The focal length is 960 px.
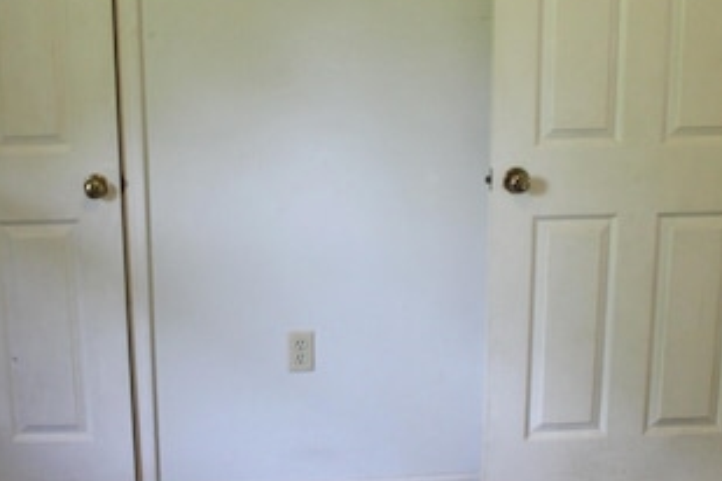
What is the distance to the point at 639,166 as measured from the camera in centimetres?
256

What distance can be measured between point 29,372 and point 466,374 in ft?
3.91

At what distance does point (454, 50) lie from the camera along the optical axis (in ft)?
8.31

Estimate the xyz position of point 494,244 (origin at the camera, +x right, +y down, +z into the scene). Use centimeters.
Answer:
(34, 1, 255)

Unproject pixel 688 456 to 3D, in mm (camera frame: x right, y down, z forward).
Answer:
(875, 587, 2757)

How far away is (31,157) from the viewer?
94.2 inches

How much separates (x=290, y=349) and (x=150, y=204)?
0.55 metres

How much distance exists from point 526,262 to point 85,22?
1283 millimetres

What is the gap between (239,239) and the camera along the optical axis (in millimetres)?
2540

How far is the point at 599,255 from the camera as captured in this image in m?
2.60

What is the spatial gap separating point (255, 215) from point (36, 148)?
1.96ft

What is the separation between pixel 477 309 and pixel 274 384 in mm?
588

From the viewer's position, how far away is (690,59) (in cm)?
254

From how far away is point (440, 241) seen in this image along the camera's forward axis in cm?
262

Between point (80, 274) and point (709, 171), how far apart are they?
5.39 feet

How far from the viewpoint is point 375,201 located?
8.44 feet

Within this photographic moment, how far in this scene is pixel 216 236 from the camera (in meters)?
2.53

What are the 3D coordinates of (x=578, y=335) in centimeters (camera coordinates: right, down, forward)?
(56, 25, 264)
